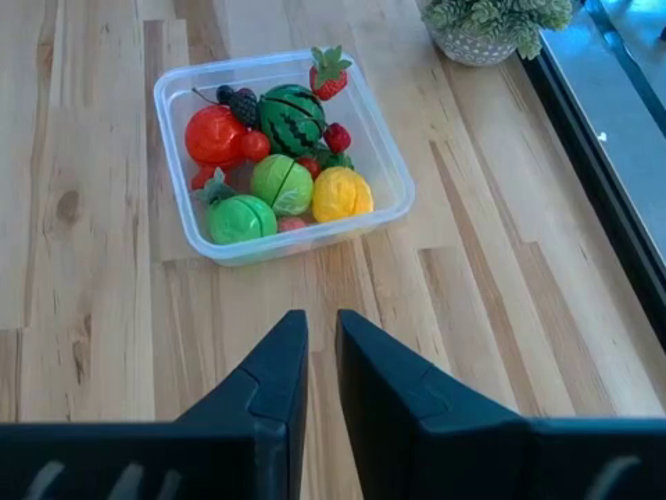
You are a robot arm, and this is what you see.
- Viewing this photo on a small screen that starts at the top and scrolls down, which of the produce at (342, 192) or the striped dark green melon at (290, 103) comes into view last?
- the produce
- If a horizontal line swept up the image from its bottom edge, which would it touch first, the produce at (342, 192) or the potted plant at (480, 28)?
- the produce
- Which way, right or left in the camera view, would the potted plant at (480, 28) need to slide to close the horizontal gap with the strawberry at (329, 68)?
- left
